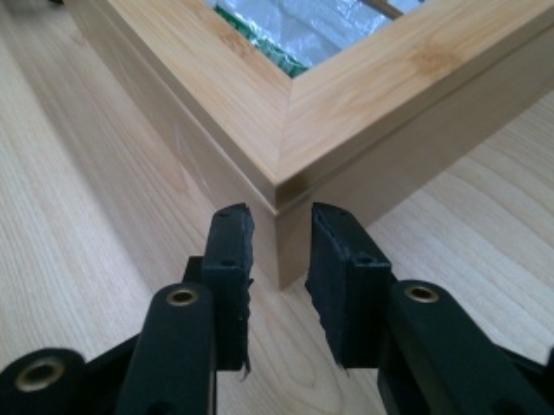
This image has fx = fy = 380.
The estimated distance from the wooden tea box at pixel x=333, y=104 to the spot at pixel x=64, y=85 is 20.1 centimetres.
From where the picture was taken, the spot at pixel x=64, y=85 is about 22.3 centimetres away.
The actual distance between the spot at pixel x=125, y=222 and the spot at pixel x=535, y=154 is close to 20.2 centimetres.
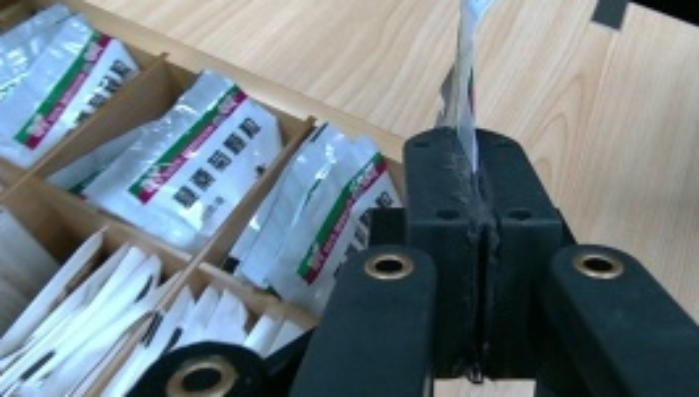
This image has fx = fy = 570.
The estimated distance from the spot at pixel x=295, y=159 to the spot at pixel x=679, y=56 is 30.4 centimetres.
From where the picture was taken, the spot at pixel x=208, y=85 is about 22.3 centimetres away.
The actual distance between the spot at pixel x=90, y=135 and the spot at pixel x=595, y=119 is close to 26.7 centimetres.
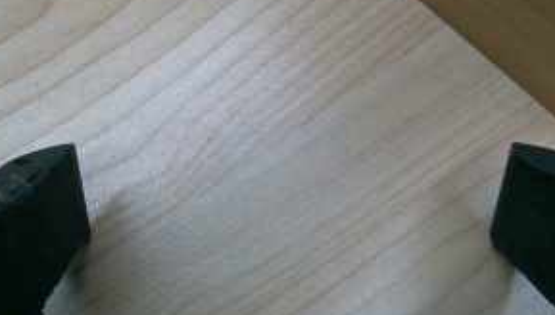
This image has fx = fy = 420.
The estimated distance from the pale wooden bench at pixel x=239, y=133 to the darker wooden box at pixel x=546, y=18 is 7.5 centimetres.
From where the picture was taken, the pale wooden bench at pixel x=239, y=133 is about 10.3 centimetres away.
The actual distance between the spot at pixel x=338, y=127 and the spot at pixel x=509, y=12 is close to 4.9 centimetres.
